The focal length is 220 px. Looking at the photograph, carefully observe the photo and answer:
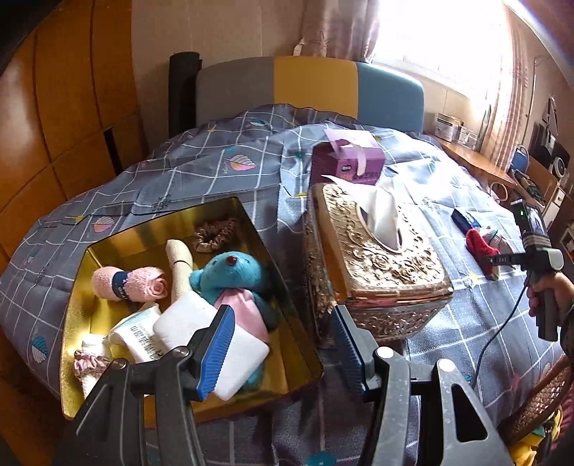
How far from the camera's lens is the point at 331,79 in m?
0.747

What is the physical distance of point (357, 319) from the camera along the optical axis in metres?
0.155

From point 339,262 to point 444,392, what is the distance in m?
0.125

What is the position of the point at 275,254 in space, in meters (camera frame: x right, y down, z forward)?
(-0.009, 0.006, 0.301)

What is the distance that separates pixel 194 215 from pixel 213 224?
33mm

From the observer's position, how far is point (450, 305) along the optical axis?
24.3cm

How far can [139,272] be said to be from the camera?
0.760ft

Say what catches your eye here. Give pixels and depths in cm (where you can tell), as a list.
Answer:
- brown scrunchie [215,235]: 32.4 cm
- ornate gold tissue box [373,258]: 15.9 cm
- pink scrunchie [88,360]
- rolled pink towel [129,285]: 22.1 cm
- beige roll [179,265]: 24.0 cm
- purple carton [346,163]: 27.3 cm

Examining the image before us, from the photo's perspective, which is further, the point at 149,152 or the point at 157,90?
the point at 149,152

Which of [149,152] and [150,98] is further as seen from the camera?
[149,152]

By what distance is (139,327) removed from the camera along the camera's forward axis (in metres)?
0.177

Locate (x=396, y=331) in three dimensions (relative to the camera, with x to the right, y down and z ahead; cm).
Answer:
(10.5, 7.4, 17.3)

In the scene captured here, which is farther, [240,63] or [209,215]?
[240,63]

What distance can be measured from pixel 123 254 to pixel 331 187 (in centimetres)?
33.5

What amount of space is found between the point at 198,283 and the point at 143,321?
7.6 cm

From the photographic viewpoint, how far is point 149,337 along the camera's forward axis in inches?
6.74

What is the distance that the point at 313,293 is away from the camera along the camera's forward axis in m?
0.206

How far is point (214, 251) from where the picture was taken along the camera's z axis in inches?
12.14
